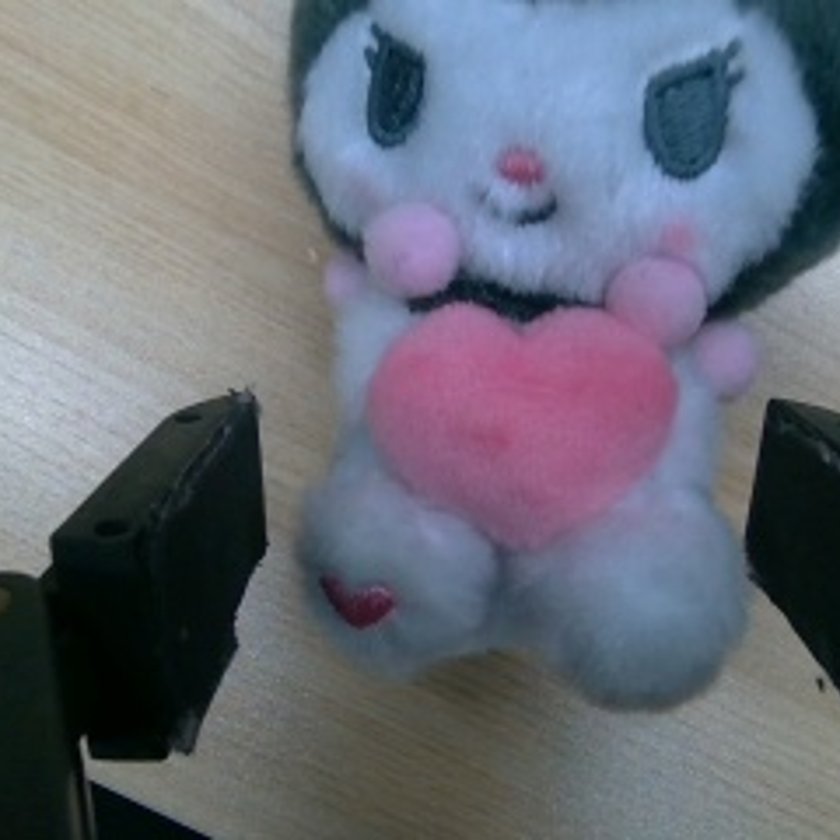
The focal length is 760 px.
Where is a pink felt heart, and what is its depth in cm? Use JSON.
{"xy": [519, 411], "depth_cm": 7.4}
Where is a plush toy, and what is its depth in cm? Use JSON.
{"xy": [589, 162], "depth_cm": 7.7}
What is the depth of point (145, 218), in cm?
12.3
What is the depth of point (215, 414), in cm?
8.8
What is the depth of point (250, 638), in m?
0.131
